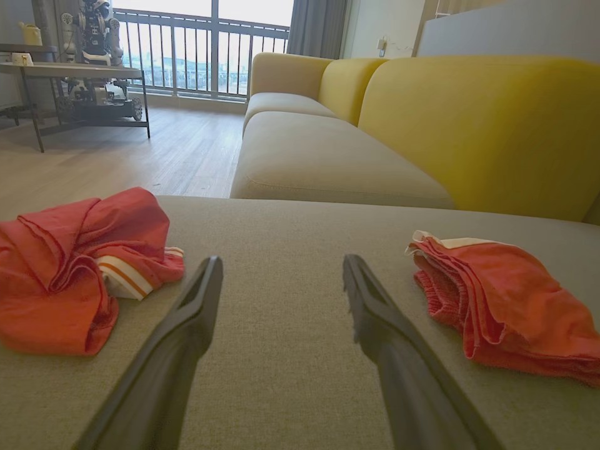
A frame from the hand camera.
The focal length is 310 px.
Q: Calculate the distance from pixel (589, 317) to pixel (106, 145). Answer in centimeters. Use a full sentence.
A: The straight-line distance between pixel (589, 317) and pixel (106, 145) is 229.3 cm.
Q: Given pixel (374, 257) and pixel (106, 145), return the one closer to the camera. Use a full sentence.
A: The nearer to the camera, of pixel (374, 257) and pixel (106, 145), is pixel (374, 257).
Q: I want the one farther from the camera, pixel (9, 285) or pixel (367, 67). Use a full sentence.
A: Of pixel (9, 285) and pixel (367, 67), the more distant from the viewpoint is pixel (367, 67).
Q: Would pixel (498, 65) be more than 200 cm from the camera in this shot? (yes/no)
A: No
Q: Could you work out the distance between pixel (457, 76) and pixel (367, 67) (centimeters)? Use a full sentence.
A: The actual distance between pixel (457, 76) and pixel (367, 67) is close to 85.0 cm.
